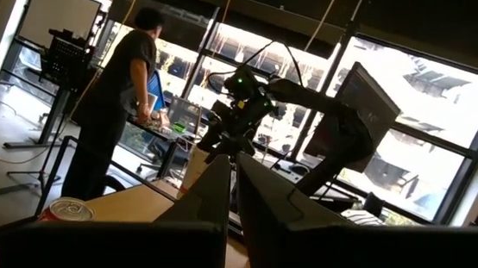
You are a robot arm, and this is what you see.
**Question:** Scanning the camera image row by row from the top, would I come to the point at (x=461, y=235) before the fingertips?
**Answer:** no

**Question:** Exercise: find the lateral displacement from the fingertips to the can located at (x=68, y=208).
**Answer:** left 17.6 centimeters

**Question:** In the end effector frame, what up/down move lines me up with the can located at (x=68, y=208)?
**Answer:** down 16.6 centimeters

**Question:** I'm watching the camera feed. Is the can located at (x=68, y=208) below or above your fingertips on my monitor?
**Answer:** below

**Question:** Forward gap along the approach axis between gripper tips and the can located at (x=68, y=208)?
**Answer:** 18.2 centimeters

